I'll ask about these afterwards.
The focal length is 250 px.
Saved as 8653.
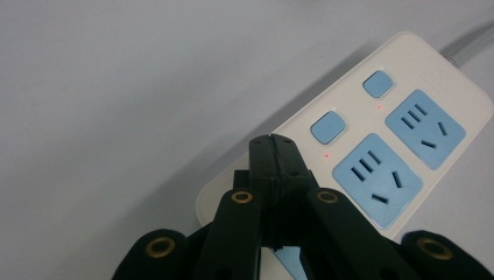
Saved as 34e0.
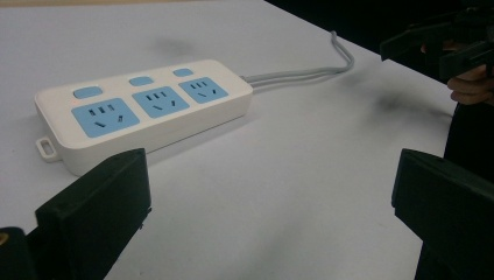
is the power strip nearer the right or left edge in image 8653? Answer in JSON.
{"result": "right"}
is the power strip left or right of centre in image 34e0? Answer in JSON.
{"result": "left"}
